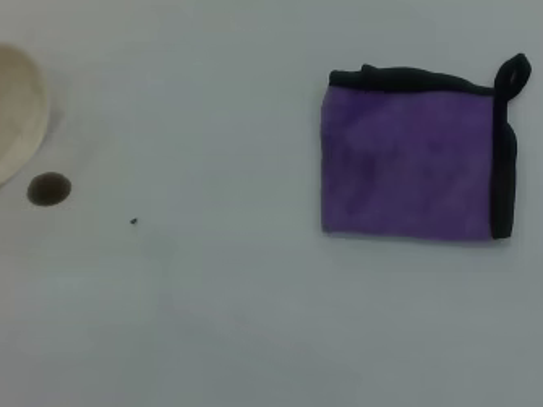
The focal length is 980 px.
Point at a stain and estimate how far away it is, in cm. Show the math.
Pixel: (49, 188)
Opposite edges: (28, 188), (70, 188)
Size in the image = 70 - 28 = 42 px
Actual size ≈ 2.6 cm
Depth = focal length · actual size / size in the image = 980 · 2.6 / 42 = 60.7 cm
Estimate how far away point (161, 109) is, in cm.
63.2
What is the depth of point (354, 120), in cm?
60.8
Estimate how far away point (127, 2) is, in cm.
68.7
